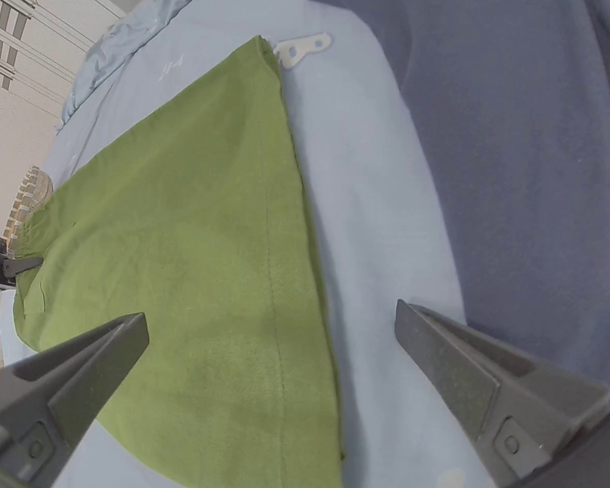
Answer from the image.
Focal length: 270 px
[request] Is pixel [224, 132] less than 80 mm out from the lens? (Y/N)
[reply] N
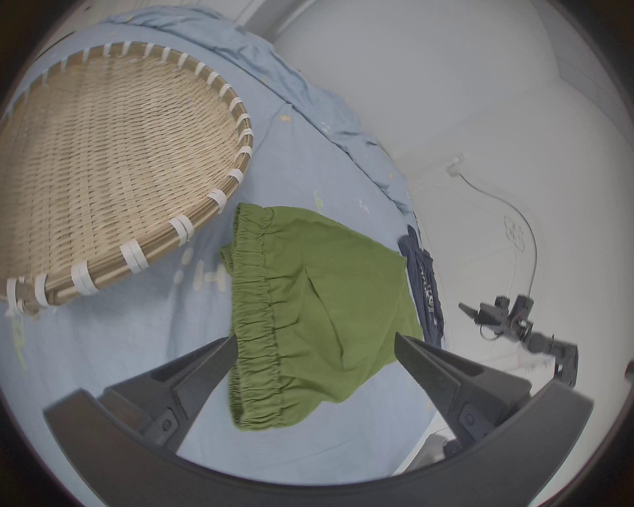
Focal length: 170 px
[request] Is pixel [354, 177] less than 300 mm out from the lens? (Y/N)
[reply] N
